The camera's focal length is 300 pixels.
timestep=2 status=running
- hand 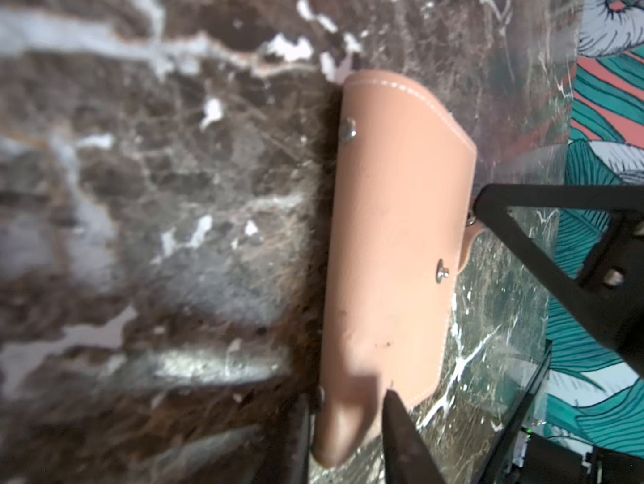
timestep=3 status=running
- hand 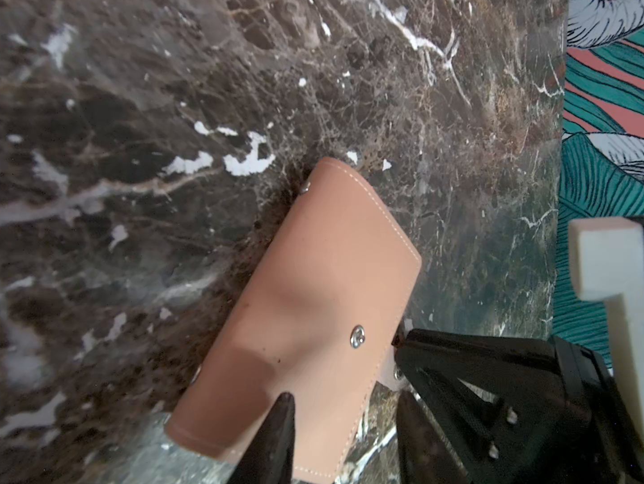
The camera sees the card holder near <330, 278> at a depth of 0.117m.
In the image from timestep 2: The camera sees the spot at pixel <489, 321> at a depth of 0.244m.
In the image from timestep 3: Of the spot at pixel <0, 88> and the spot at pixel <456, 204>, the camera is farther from the spot at pixel <456, 204>.
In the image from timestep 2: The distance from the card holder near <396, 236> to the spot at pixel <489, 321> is 0.202m.
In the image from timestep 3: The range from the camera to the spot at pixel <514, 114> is 0.309m.
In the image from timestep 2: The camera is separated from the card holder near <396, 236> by 0.093m.
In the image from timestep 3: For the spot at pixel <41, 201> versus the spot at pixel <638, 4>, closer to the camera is the spot at pixel <41, 201>.
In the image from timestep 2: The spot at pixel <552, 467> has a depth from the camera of 0.302m.
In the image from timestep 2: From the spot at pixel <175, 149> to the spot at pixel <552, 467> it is 0.432m.
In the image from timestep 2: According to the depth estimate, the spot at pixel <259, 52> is 0.075m from the camera.
